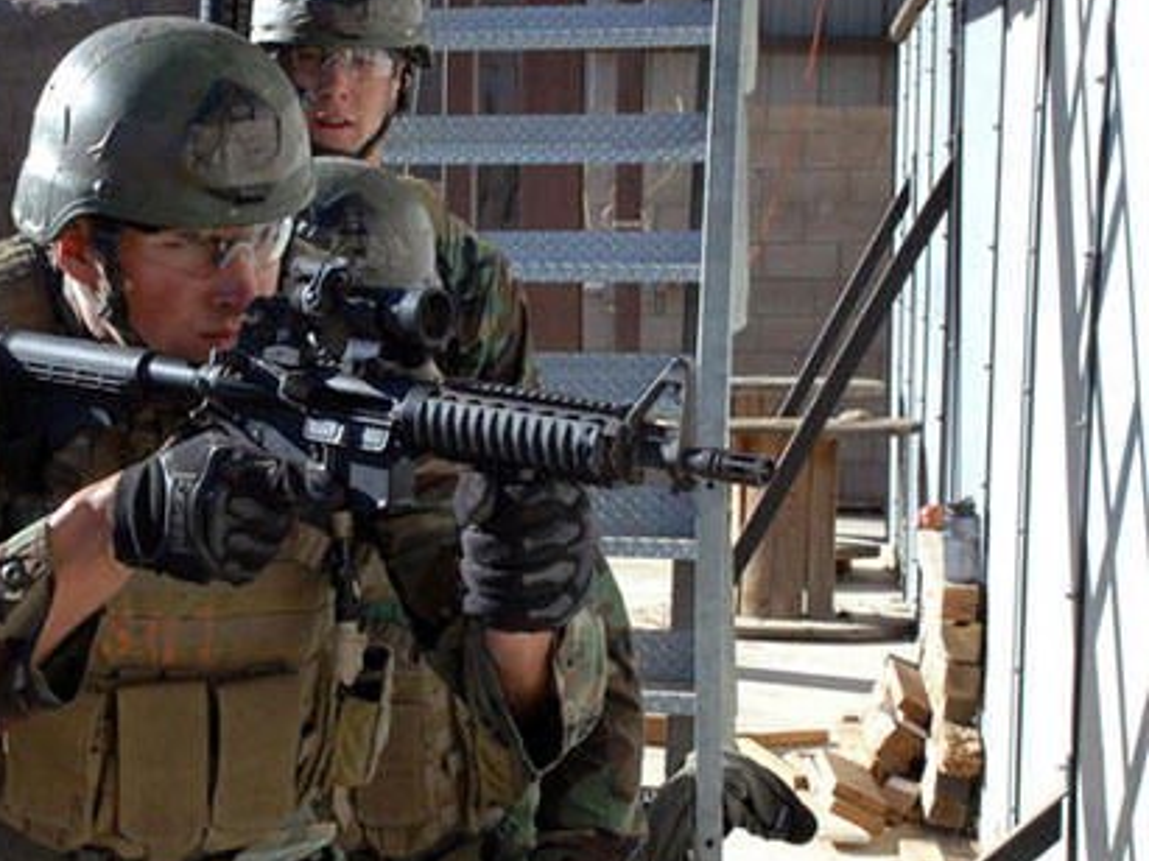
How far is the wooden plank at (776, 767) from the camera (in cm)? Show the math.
Endpoints: (736, 737), (808, 787)
True size ≈ 30.7 cm
Apparent size = √((808 - 736)² + (787 - 737)²) = 88 px
Focal length ≈ 2030 px
Depth = focal length × true size / apparent size = 2030 × 30.7 / 88 = 708.2 cm
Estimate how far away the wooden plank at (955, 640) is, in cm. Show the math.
Endpoints: (920, 642), (983, 642)
True size ≈ 19.8 cm
Apparent size = 983 - 920 = 63 px
Depth = focal length × true size / apparent size = 2030 × 19.8 / 63 = 638.0 cm
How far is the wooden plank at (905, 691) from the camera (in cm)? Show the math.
Endpoints: (897, 654), (919, 727)
True size ≈ 26.1 cm
Apparent size = √((919 - 897)² + (727 - 654)²) = 76 px
Depth = focal length × true size / apparent size = 2030 × 26.1 / 76 = 697.1 cm
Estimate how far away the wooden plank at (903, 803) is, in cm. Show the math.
Endpoints: (901, 777), (901, 824)
True size ≈ 15.2 cm
Apparent size = 824 - 777 = 47 px
Depth = focal length × true size / apparent size = 2030 × 15.2 / 47 = 656.5 cm
